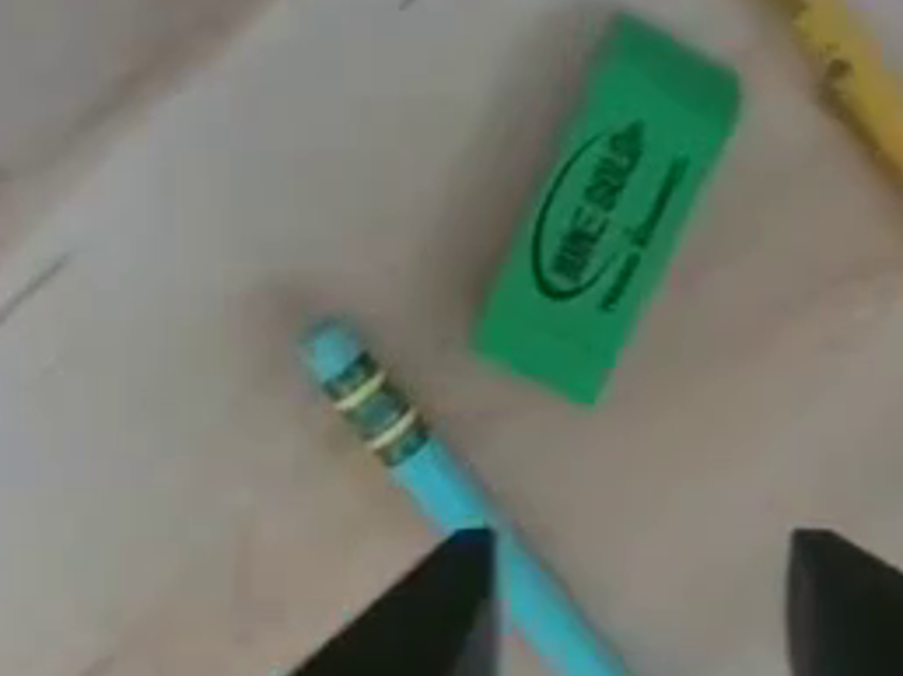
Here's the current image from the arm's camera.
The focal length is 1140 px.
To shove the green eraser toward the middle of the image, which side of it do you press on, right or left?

right

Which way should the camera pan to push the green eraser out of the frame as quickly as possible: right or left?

left

